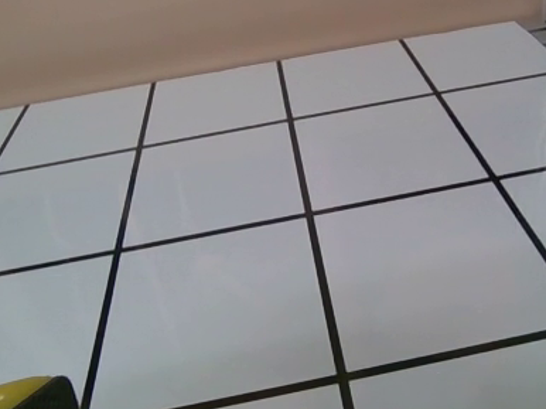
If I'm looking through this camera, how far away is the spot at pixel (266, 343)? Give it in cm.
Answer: 23.3 cm
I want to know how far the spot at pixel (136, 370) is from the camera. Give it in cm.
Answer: 23.5 cm
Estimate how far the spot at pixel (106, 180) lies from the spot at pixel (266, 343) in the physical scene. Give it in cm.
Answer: 17.1 cm
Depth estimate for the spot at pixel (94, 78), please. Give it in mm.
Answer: 478 mm
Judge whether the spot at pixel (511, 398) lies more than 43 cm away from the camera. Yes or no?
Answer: No
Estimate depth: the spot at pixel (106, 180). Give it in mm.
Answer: 353 mm
